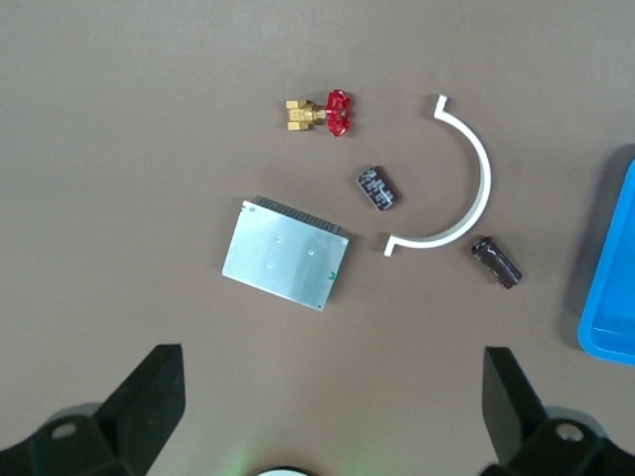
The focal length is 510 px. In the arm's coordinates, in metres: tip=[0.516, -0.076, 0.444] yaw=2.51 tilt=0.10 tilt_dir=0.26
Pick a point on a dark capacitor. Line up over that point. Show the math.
Dark capacitor: pixel (378, 190)
Where the gripper would land: (380, 173)
Error right in the image ≈ -0.001 m
Error up in the image ≈ -0.018 m
Image right, in the arm's axes = (cos(yaw), sin(yaw)) = (cos(2.51), sin(2.51)) = (-0.807, 0.590)
Image up, in the arm's axes = (-sin(yaw), cos(yaw)) = (-0.590, -0.807)
Move = error right × image right + error up × image up = -0.001 × (-0.807, 0.590) + (-0.018) × (-0.590, -0.807) = (0.011, 0.014) m
New position = tip + move = (0.516, -0.076) + (0.011, 0.014) = (0.527, -0.062) m
Length of the move = √(0.011² + 0.014²) = 0.018 m
Lined up before the move (within 0.02 m)? 0.018 < 0.02, so yes
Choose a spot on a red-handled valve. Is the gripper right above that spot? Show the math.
Red-handled valve: pixel (323, 114)
Where the gripper would land: (380, 173)
Error right in the image ≈ -0.063 m
Error up in the image ≈ 0.069 m
Image right, in the arm's axes = (cos(yaw), sin(yaw)) = (cos(2.51), sin(2.51)) = (-0.807, 0.590)
Image up, in the arm's axes = (-sin(yaw), cos(yaw)) = (-0.590, -0.807)
Move = error right × image right + error up × image up = -0.063 × (-0.807, 0.590) + 0.069 × (-0.590, -0.807) = (0.010, -0.093) m
New position = tip + move = (0.516, -0.076) + (0.010, -0.093) = (0.526, -0.169) m
Length of the move = √(0.010² + (-0.093)²) = 0.094 m
Lined up (within 0.02 m)? 0.094 ≥ 0.02, so no
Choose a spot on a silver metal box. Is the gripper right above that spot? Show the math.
Silver metal box: pixel (285, 256)
Where the gripper would land: (380, 173)
Error right in the image ≈ -0.113 m
Error up in the image ≈ -0.093 m
Image right, in the arm's axes = (cos(yaw), sin(yaw)) = (cos(2.51), sin(2.51)) = (-0.807, 0.590)
Image up, in the arm's axes = (-sin(yaw), cos(yaw)) = (-0.590, -0.807)
Move = error right × image right + error up × image up = -0.113 × (-0.807, 0.590) + (-0.093) × (-0.590, -0.807) = (0.146, 0.008) m
New position = tip + move = (0.516, -0.076) + (0.146, 0.008) = (0.662, -0.068) m
Length of the move = √(0.146² + 0.008²) = 0.146 m
Lined up (within 0.02 m)? 0.146 ≥ 0.02, so no
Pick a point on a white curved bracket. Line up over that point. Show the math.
White curved bracket: pixel (486, 178)
Where the gripper would land: (380, 173)
Error right in the image ≈ 0.121 m
Error up in the image ≈ -0.007 m
Image right, in the arm's axes = (cos(yaw), sin(yaw)) = (cos(2.51), sin(2.51)) = (-0.807, 0.590)
Image up, in the arm's axes = (-sin(yaw), cos(yaw)) = (-0.590, -0.807)
Move = error right × image right + error up × image up = 0.121 × (-0.807, 0.590) + (-0.007) × (-0.590, -0.807) = (-0.094, 0.077) m
New position = tip + move = (0.516, -0.076) + (-0.094, 0.077) = (0.422, 0.001) m
Length of the move = √((-0.094)² + 0.077²) = 0.122 m
Lined up before the move (within 0.02 m)? 0.122 ≥ 0.02, so no
